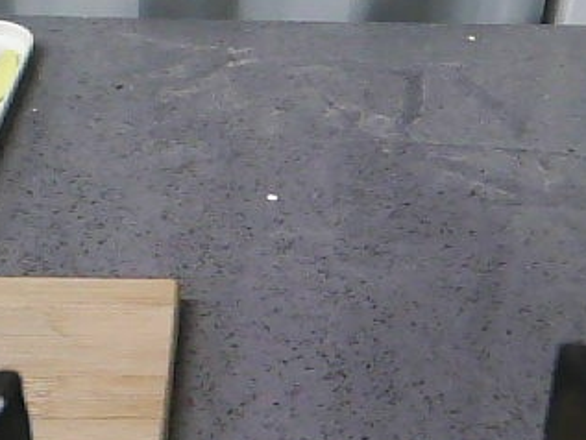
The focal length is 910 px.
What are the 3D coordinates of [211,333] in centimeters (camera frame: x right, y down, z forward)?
(-3.7, 5.2, 42.0)

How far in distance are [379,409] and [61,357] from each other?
135 millimetres

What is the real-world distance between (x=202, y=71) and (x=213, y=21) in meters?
0.083

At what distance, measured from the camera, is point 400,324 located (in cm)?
43.2

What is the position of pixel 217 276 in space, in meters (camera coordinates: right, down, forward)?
(-0.038, 0.028, 0.453)

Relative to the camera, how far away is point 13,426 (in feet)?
0.357

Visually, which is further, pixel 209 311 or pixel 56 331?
pixel 209 311

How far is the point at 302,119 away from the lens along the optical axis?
0.584 metres

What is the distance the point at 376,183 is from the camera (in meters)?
0.526

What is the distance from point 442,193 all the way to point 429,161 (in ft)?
0.110

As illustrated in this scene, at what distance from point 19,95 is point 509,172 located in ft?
1.034

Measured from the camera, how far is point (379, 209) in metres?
0.506

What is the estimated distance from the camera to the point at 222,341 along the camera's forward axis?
0.417 m

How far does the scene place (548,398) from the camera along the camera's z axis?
0.398 m

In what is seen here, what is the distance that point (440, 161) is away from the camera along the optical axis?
55.0 centimetres

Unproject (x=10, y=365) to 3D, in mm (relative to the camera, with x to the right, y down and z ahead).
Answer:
(-116, 59, 377)

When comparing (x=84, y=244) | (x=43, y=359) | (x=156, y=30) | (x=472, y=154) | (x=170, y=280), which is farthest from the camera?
(x=156, y=30)

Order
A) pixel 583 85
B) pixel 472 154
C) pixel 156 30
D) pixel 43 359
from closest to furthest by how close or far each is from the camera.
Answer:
1. pixel 43 359
2. pixel 472 154
3. pixel 583 85
4. pixel 156 30

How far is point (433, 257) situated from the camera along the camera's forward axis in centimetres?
47.3

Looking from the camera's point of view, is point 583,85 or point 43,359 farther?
point 583,85

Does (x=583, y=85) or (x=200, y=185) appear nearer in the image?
(x=200, y=185)

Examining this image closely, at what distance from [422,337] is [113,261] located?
0.515 feet

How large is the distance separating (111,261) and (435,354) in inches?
6.52
